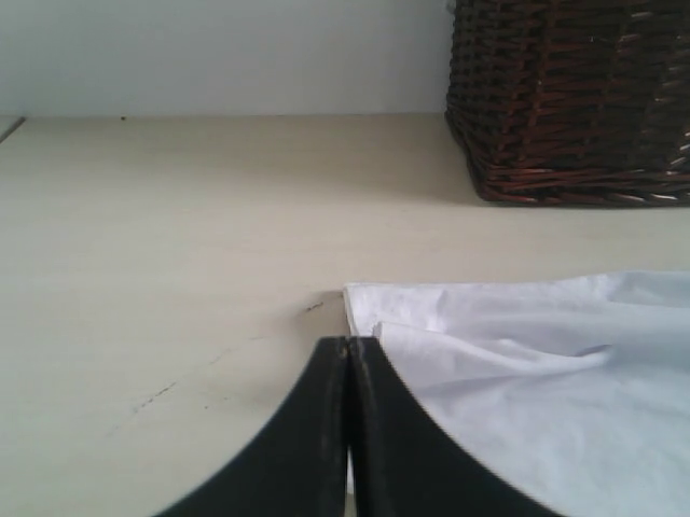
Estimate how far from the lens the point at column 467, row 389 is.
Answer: 32.5 centimetres.
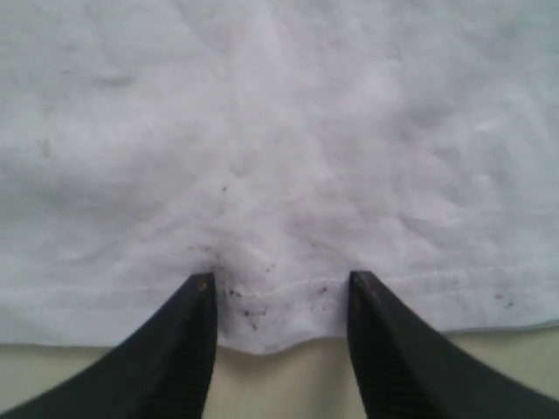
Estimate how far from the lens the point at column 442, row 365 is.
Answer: 7.3 centimetres.
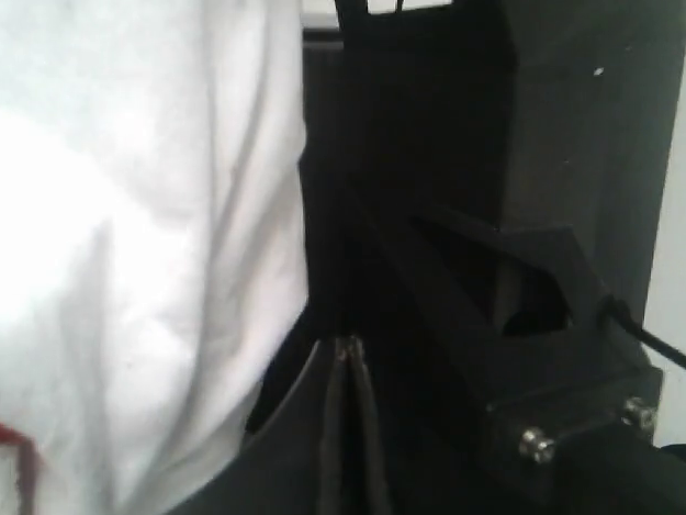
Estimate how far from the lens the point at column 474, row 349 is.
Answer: 16.9 centimetres.
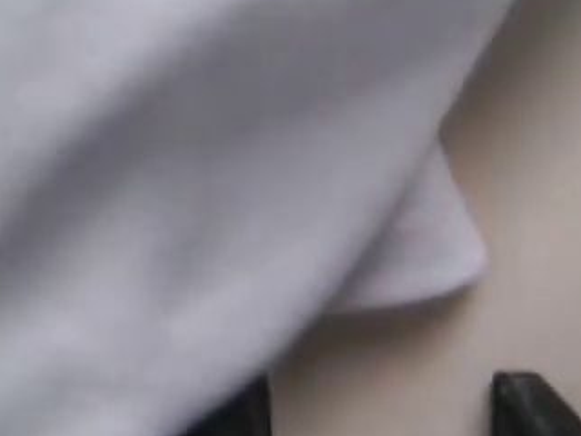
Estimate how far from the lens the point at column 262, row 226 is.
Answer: 11.6 centimetres.
